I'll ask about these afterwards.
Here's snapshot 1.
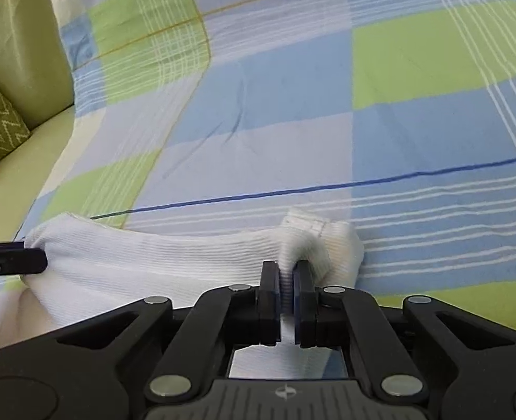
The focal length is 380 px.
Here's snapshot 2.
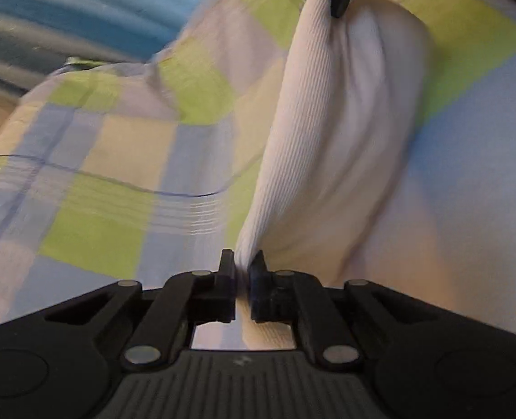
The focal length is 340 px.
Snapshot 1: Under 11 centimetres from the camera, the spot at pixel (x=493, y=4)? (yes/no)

no

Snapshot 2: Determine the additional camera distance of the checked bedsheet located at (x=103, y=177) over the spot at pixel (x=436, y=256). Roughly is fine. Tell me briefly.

Close to 33 centimetres.

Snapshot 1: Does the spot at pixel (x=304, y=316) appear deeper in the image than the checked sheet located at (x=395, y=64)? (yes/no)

no

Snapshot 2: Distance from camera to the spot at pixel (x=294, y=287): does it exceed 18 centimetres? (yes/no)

no

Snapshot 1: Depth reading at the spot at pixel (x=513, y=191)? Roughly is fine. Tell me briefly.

That's 16 centimetres.

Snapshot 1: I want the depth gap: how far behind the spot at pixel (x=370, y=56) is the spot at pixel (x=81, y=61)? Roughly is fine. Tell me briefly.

19 centimetres behind.

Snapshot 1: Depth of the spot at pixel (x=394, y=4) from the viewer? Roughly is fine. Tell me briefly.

Roughly 33 centimetres from the viewpoint.

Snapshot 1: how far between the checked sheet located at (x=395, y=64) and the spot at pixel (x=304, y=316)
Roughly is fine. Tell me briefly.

I'd say 25 centimetres.

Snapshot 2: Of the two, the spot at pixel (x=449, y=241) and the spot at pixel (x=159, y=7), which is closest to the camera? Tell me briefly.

The spot at pixel (x=449, y=241) is closer to the camera.

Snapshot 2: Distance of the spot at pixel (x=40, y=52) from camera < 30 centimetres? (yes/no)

no

